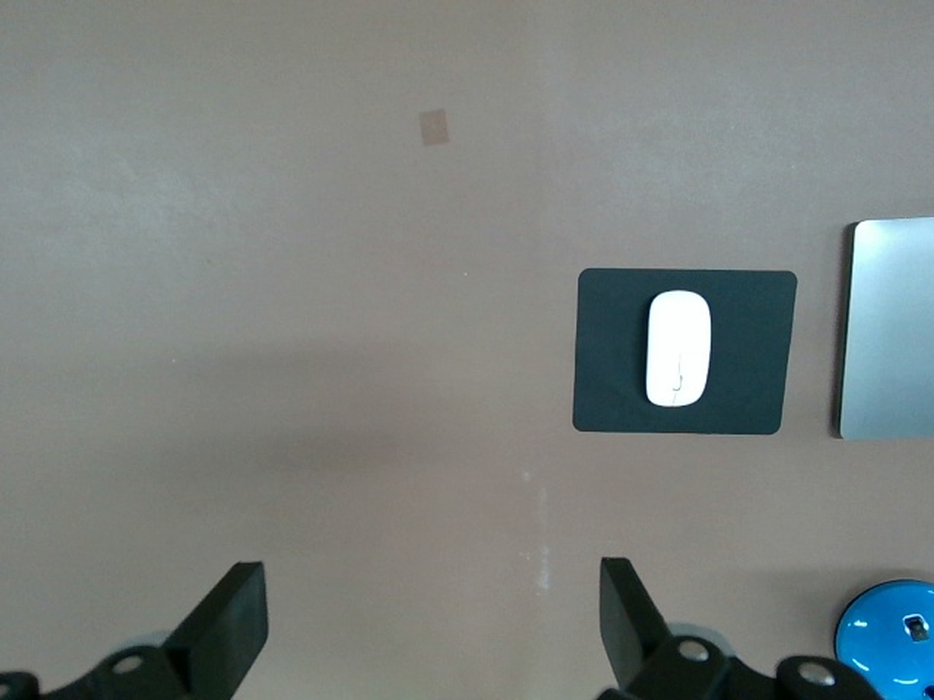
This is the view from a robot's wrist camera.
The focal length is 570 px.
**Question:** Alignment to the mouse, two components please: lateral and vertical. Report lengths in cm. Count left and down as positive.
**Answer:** [-20.4, -6.9]

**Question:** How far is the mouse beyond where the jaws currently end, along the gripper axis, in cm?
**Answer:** 37.2

